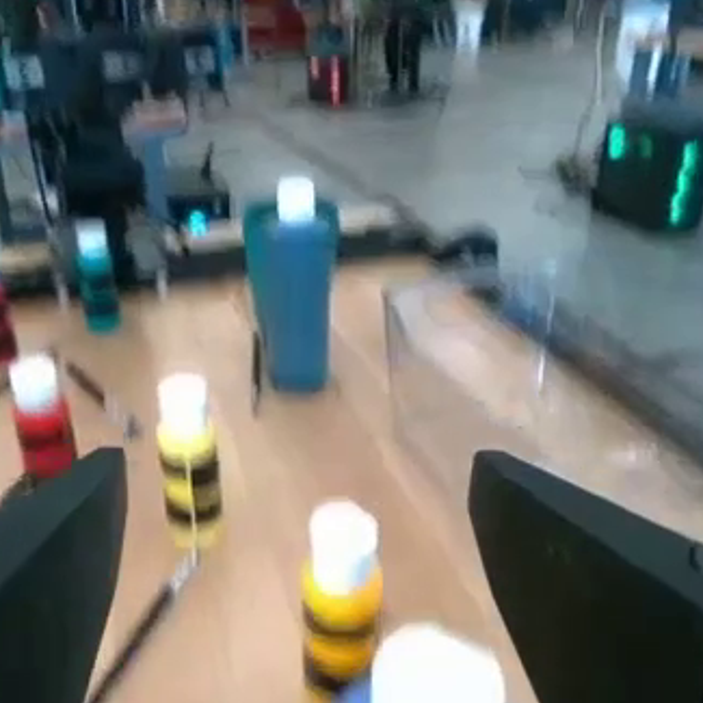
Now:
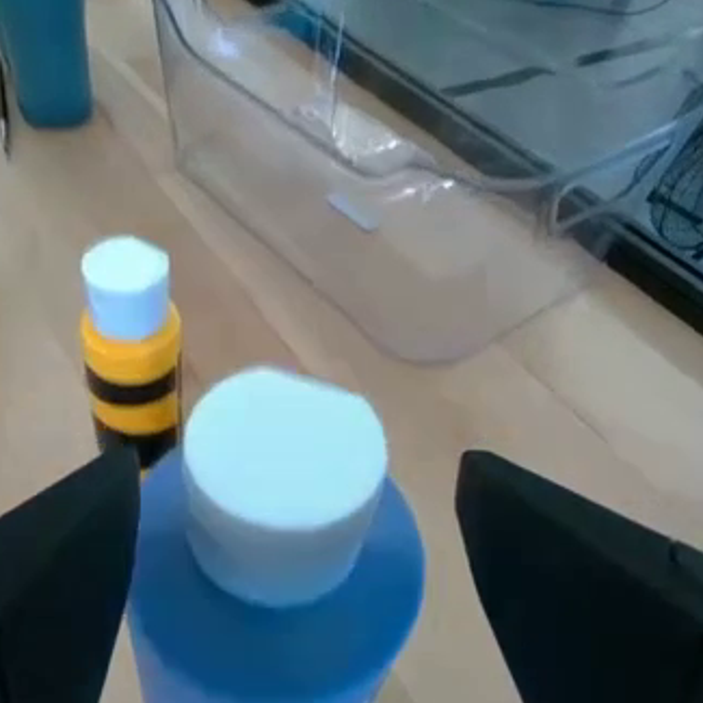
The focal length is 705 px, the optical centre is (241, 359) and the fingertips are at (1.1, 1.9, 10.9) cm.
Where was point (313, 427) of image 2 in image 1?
[453, 676]
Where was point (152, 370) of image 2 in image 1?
[356, 620]
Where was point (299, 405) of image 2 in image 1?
[446, 660]
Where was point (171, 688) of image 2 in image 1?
out of view
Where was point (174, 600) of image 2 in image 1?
out of view
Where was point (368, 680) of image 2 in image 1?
out of view
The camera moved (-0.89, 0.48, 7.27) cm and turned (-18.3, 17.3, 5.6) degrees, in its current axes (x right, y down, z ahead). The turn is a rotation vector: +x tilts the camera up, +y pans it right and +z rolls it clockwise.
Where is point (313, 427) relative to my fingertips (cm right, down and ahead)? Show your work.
Match in image 1: (453, 676)
Lens distortion: small
Corrected for the turn = (453, 676) rotated by (18.3, -17.3, -5.6) degrees = (241, 414)
Parallax in x = 241 - 313 = -72 px
Pixels from centre = 241 - 241 = 0 px
Depth = (focal length * move right - pixels from centre * move ahead) / parallax = (705 * (-0.89) - 0 * 7.27) / (-72) = (-627.45 - 0) / (-72) = -627.45 / (-72) = 8.7 cm
Right of the camera = (x - centre x) * depth / focal length = (313 - 241) * 8.7 / 705 = 0.9 cm
Down from the camera = (y - centre y) * depth / focal length = (427 - 359) * 8.7 / 705 = 0.8 cm
From the fingertips = (right, down, depth) - fingertips = (0.9, 0.8, 8.7) - (1.1, 1.9, 10.9) = (-0.2, -1.1, -2.2) cm
Would closing now pinch that exact spot? maybe
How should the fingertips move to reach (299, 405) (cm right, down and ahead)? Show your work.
Match in image 1: (446, 660)
Lens distortion: small
Corrected for the turn = (446, 660) rotated by (18.3, -17.3, -5.6) degrees = (234, 402)
Parallax in x = 234 - 299 = -65 px
Pixels from centre = 234 - 241 = -7 px
Depth = (focal length * move right - pixels from centre * move ahead) / parallax = (705 * (-0.89) - (-7) * 7.27) / (-65) = (-627.45 - (-50.89)) / (-65) = -576.56 / (-65) = 8.9 cm
Right of the camera = (x - centre x) * depth / focal length = (299 - 241) * 8.9 / 705 = 0.7 cm
Down from the camera = (y - centre y) * depth / focal length = (405 - 359) * 8.9 / 705 = 0.6 cm
From the fingertips = (right, down, depth) - fingertips = (0.7, 0.6, 8.9) - (1.1, 1.9, 10.9) = (-0.4, -1.3, -2.0) cm
Would closing now pinch that exact spot? no
